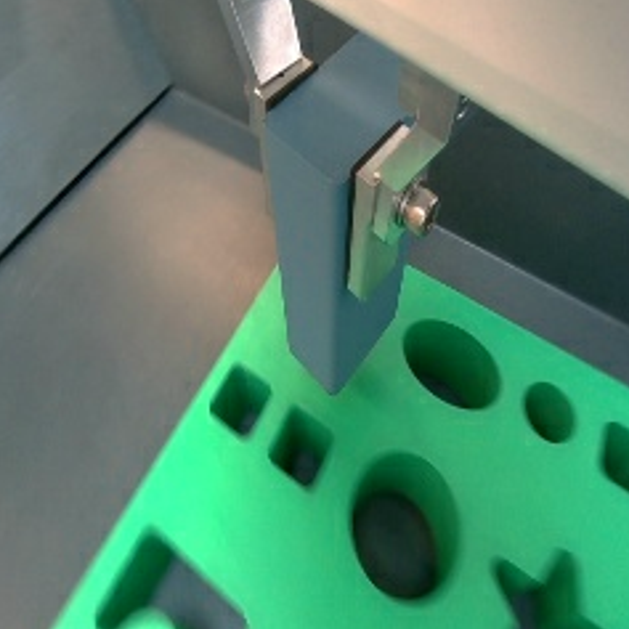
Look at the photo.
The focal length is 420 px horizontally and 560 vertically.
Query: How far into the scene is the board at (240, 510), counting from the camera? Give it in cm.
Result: The board at (240, 510) sits about 19.9 centimeters away.
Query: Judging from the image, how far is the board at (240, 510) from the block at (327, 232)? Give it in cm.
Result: The distance is about 12.3 centimeters.
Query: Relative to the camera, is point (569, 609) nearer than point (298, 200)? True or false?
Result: False.
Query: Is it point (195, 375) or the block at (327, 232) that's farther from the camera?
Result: Point (195, 375) is deeper.
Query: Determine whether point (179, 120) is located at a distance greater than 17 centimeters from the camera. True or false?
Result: True.
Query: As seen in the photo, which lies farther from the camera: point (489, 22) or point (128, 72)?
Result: Point (128, 72), I'd say.
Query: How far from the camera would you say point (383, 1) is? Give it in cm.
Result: 8.3 centimeters or so.
